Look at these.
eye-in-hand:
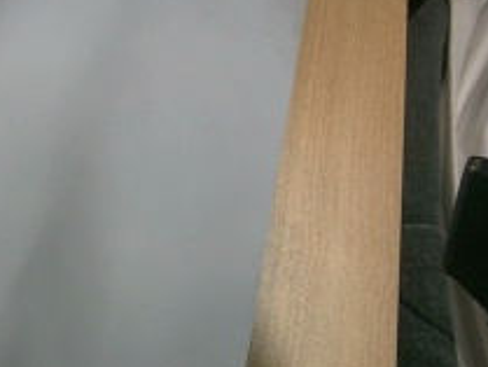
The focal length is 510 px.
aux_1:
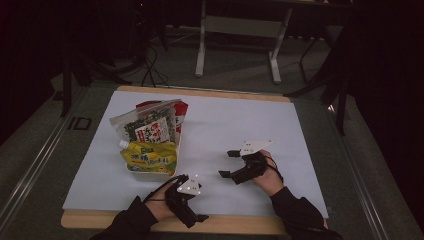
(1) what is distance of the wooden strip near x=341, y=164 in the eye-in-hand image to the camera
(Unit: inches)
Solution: approximately 6.8 inches
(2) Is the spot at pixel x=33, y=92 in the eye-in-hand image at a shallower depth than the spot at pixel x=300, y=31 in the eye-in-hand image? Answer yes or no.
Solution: yes
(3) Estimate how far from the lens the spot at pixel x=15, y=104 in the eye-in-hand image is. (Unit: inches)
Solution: approximately 5.1 inches
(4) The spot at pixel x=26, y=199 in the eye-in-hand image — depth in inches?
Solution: approximately 4.7 inches
